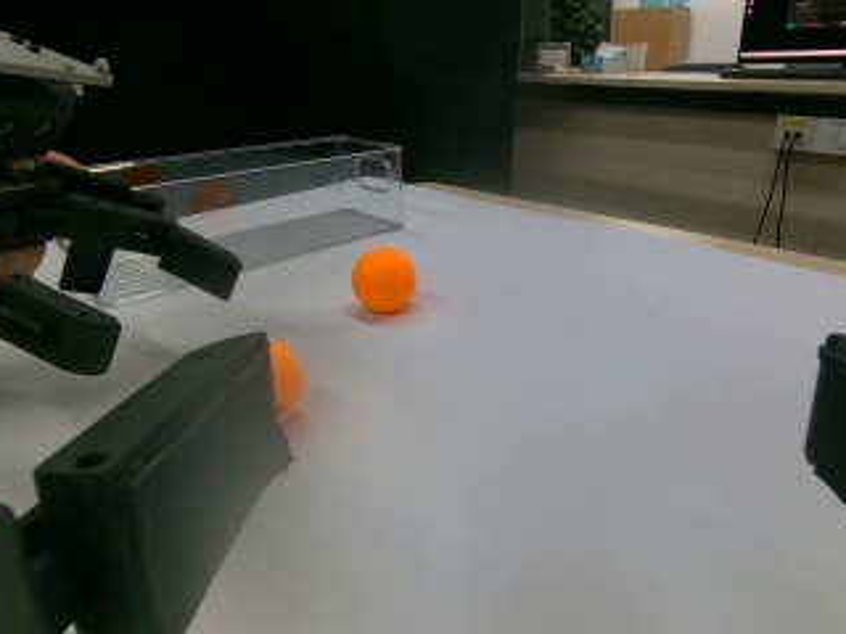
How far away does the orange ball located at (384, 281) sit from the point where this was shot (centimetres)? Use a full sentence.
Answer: Seen from the camera, the orange ball located at (384, 281) lies at a depth of 34.2 centimetres.
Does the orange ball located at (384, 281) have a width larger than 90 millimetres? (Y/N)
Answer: N
